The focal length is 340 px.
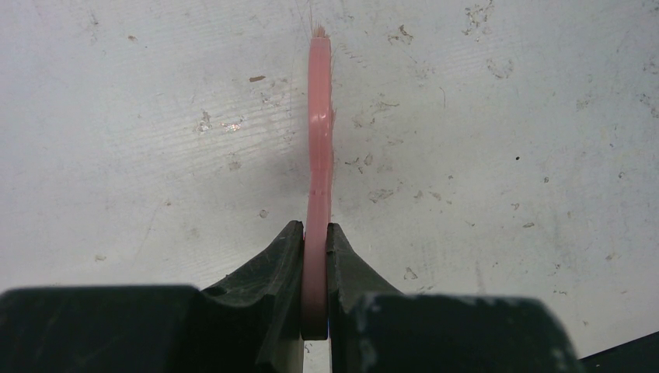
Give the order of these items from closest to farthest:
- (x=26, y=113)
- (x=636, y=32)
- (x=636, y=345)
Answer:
(x=26, y=113), (x=636, y=32), (x=636, y=345)

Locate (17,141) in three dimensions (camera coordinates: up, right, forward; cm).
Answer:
(3.7, -23.7, 25.3)

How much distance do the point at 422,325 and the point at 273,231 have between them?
0.858 ft

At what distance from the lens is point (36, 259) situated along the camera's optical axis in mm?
266

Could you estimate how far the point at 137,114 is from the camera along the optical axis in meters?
0.26

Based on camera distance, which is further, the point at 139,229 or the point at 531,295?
the point at 531,295

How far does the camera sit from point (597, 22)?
11.63 inches

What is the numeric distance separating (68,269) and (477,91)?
0.37m

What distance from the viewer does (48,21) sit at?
245 mm

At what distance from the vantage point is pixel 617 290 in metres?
0.34

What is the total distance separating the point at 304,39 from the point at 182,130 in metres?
0.12

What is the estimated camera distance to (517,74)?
29.3 cm

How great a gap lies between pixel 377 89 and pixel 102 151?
8.86 inches

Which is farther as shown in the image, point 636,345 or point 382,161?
point 636,345

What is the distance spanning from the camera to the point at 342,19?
27.0 centimetres

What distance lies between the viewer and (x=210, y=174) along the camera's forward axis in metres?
0.27

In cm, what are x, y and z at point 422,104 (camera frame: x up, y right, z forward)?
(7.4, 8.1, 28.7)

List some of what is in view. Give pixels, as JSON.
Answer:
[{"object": "pink brush", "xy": [319, 140]}]
